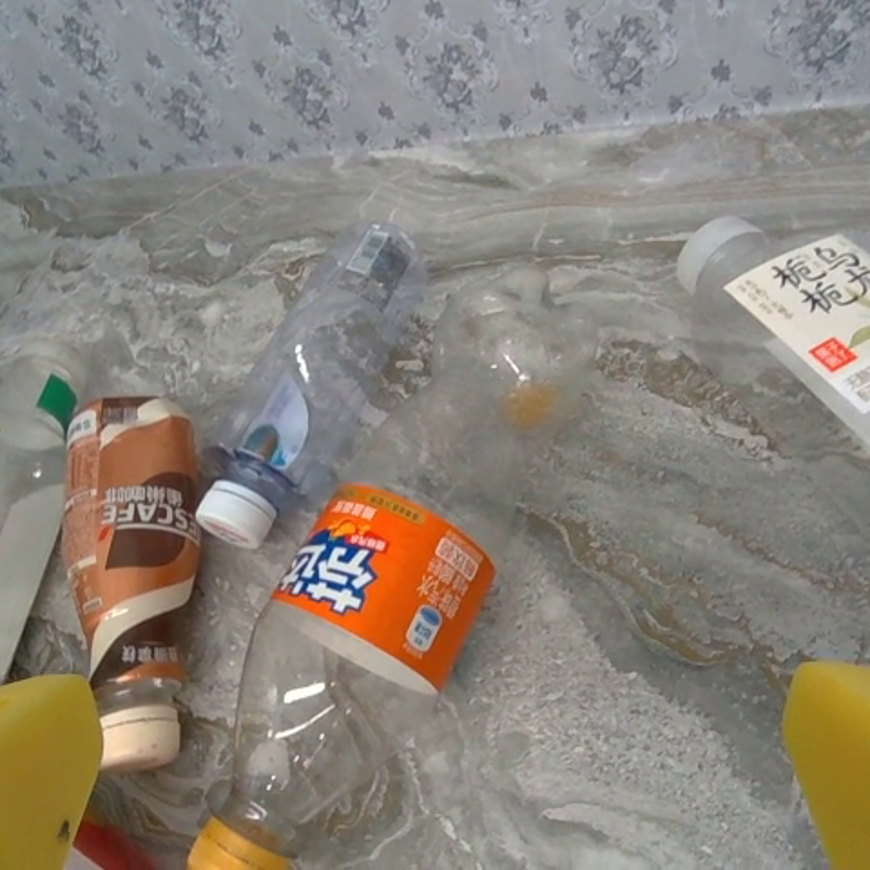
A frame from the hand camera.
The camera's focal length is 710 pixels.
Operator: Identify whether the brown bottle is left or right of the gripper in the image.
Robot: left
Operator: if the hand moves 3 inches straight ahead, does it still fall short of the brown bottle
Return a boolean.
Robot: true
